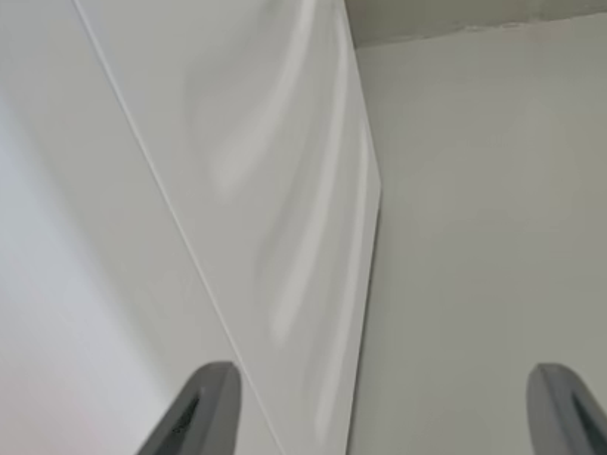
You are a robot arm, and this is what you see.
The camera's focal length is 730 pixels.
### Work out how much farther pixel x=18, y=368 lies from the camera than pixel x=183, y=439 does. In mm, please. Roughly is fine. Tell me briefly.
by 177 mm

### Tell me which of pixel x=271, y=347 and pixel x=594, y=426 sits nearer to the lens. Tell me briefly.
Pixel x=594, y=426 is in front.

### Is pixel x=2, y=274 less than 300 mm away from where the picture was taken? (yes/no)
yes

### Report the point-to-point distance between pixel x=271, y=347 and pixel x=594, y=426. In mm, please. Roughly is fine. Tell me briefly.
It's about 295 mm.

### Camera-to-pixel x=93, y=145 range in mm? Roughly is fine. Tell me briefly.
Roughly 235 mm.

